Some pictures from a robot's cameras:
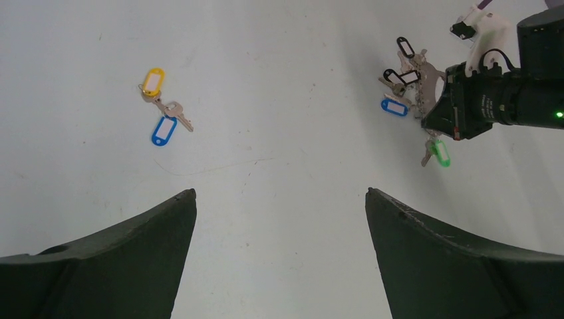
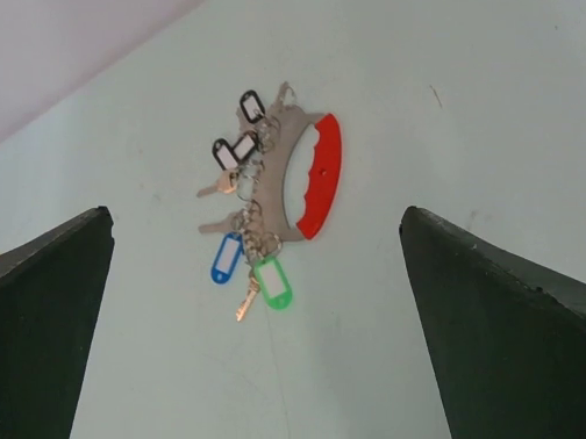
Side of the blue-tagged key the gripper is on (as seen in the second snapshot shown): right
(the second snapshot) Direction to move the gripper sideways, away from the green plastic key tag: left.
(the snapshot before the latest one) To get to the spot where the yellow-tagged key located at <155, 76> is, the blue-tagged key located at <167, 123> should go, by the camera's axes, 2cm left, 7cm up and 1cm forward.
